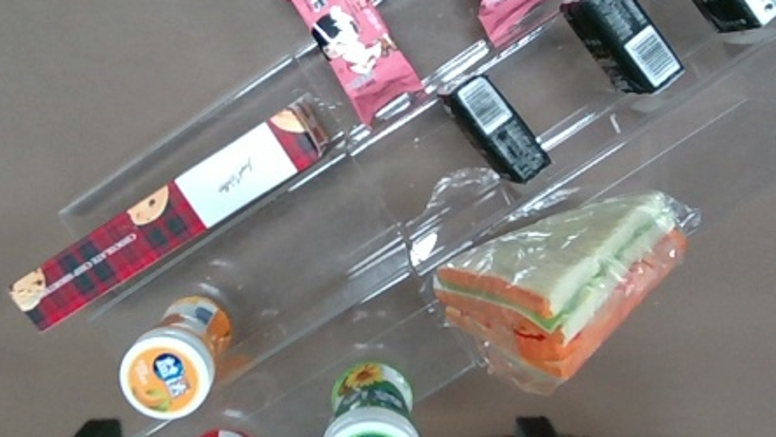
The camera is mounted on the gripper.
What is the position of the sandwich expressed in the camera frame? Axes: x right, y down, z forward. Answer in inches.
(3.7, 1.8, 12.4)

